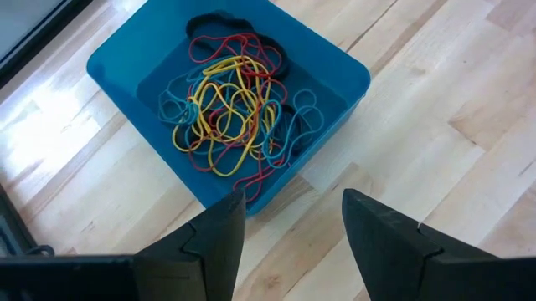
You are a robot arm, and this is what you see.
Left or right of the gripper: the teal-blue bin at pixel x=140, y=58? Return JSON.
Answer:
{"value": "left"}
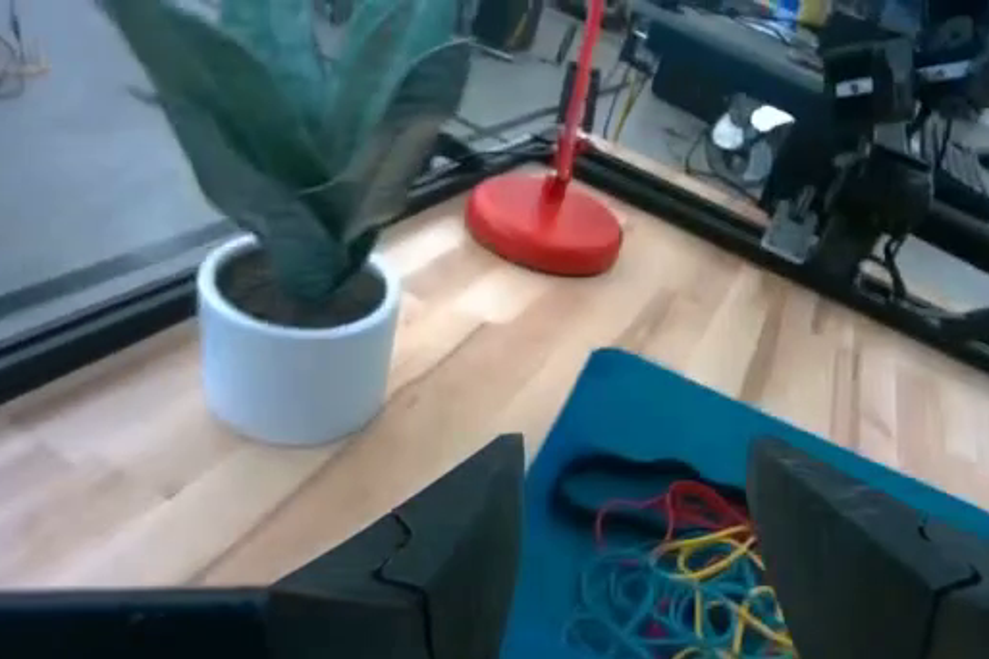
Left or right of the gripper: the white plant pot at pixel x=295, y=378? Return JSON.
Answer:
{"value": "left"}
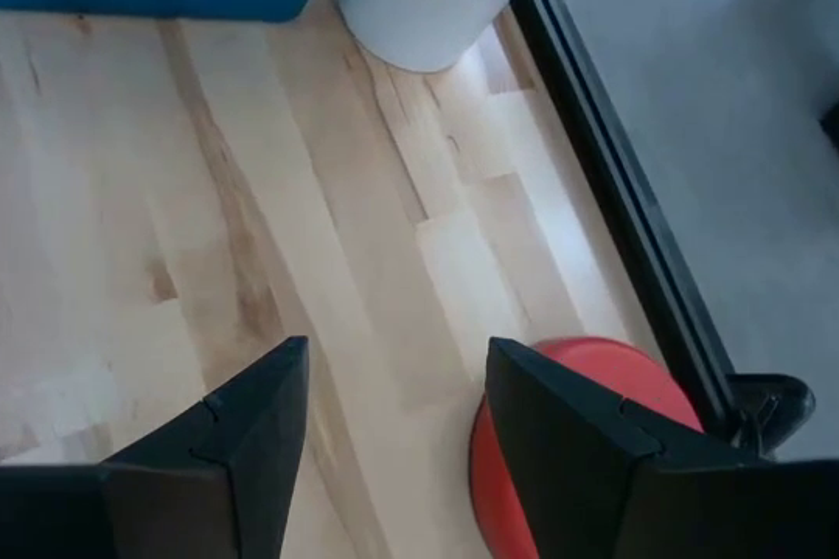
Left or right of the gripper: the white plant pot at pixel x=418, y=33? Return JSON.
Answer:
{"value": "right"}
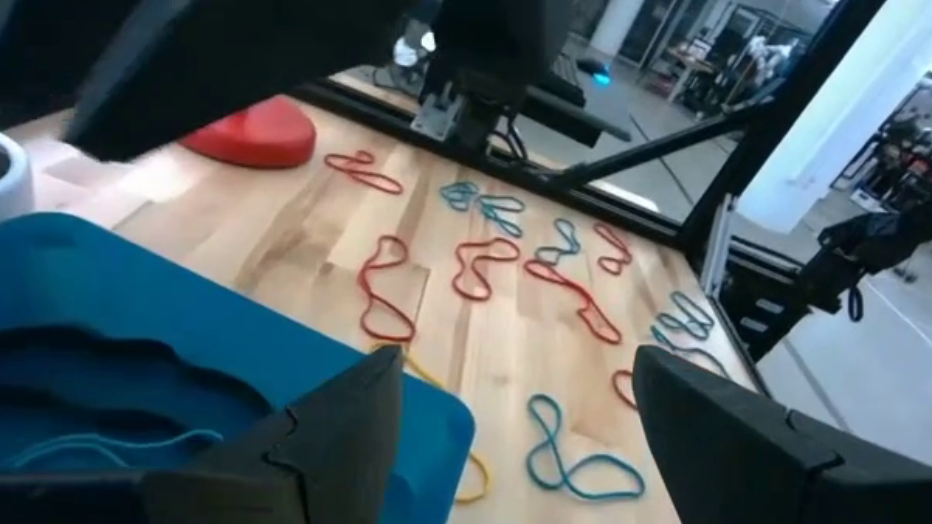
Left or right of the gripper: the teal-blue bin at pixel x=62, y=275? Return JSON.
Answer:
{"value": "left"}
